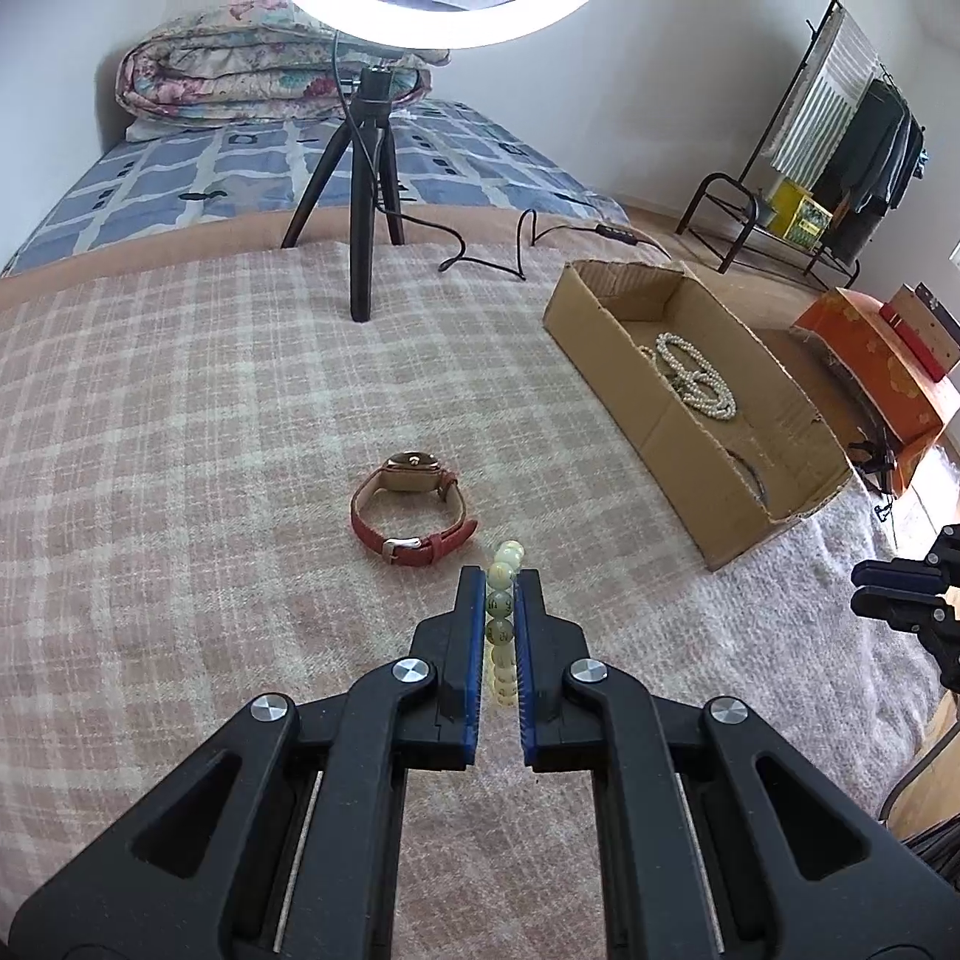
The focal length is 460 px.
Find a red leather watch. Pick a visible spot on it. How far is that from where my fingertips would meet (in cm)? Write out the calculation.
Where the fingertips would meet: pixel (494, 585), depth ≈ 13.1 cm
Red leather watch: pixel (405, 471), depth ≈ 23.9 cm
Ahead = object depth − fingertip depth = 23.9 − 13.1 = 10.8 cm
Right of the fingertips ≈ -4.7 cm
Down from the fingertips ≈ -3.2 cm
Distance = √(ahead² + right² + down²) = √(10.8² + (-4.7)² + (-3.2)²) = 12.2 cm
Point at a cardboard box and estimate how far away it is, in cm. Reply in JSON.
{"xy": [738, 481], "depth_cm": 23.9}
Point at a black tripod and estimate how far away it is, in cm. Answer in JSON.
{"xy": [368, 108], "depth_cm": 25.1}
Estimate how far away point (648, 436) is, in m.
0.301
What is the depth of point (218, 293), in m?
0.304
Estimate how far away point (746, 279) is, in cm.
171.1
